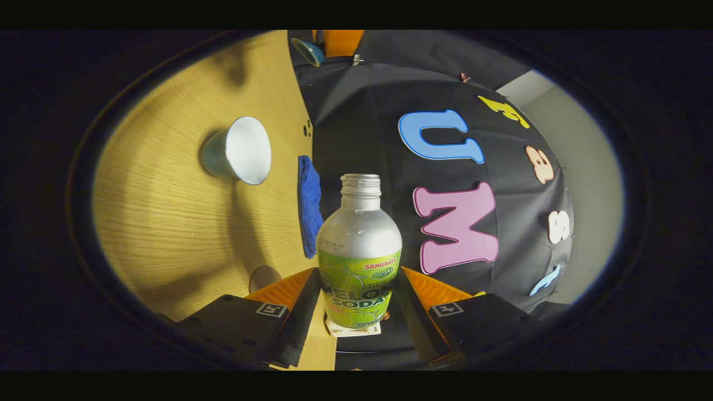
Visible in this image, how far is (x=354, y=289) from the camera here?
110mm

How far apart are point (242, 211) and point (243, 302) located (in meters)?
0.136

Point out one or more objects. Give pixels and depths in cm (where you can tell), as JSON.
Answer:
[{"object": "coaster", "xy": [263, 276], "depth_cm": 18.0}, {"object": "teacup", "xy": [240, 151]}]

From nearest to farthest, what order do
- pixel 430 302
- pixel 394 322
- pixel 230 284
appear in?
pixel 430 302, pixel 230 284, pixel 394 322

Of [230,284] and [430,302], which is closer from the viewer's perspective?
[430,302]

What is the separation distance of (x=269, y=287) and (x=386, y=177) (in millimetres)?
521

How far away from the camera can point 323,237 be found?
0.114 m

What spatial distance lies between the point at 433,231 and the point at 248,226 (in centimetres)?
50.6

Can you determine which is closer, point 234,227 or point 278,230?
point 234,227

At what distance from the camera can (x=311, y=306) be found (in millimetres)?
102

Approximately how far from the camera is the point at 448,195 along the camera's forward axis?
19.86 inches

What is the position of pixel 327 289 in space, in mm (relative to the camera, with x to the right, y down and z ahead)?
(-24, 69, 122)

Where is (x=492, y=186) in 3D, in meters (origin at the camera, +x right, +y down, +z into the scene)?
(0.535, -0.121, 0.480)

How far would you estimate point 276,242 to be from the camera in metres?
0.247

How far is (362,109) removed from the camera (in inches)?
21.78

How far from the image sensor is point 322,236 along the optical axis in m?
0.114

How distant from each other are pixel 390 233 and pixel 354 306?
0.239 feet

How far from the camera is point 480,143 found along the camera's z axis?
49.1 centimetres
